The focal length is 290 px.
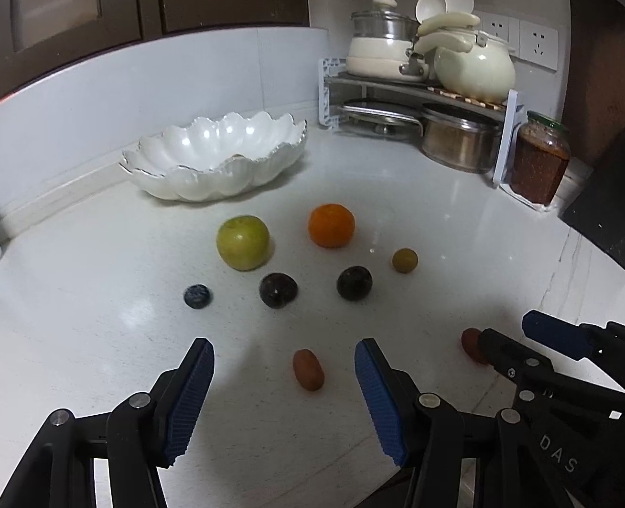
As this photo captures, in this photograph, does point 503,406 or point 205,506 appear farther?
point 503,406

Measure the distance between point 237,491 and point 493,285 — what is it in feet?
0.883

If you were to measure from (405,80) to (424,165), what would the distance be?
0.558ft

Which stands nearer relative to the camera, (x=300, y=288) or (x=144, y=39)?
(x=300, y=288)

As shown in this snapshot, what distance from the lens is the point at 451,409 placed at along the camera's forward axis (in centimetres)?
7.0

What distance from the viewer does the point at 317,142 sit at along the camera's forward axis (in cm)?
55.5

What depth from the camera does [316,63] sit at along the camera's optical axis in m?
0.586

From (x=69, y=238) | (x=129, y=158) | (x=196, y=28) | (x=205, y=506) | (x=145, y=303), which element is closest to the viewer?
(x=205, y=506)

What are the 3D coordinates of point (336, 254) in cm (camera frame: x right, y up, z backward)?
(2.3, 0.0, -27.9)

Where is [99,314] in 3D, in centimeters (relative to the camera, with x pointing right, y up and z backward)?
(-19.3, -5.3, -21.3)

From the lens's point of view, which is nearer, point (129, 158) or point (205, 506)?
point (205, 506)

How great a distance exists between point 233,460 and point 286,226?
0.778 feet

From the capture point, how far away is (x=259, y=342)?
201 millimetres

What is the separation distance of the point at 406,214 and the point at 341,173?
135 mm

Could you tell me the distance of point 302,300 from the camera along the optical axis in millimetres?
233

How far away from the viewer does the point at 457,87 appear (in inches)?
16.01

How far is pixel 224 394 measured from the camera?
16.7 centimetres

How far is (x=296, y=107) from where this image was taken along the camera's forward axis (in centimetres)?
61.7

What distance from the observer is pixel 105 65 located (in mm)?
327

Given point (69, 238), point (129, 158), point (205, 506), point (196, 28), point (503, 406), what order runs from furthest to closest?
point (196, 28), point (129, 158), point (69, 238), point (503, 406), point (205, 506)

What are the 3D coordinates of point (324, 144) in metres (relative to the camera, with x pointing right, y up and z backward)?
(0.026, 0.213, -0.544)

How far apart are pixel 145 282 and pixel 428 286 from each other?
0.260 metres

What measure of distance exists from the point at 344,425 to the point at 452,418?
10.6 cm
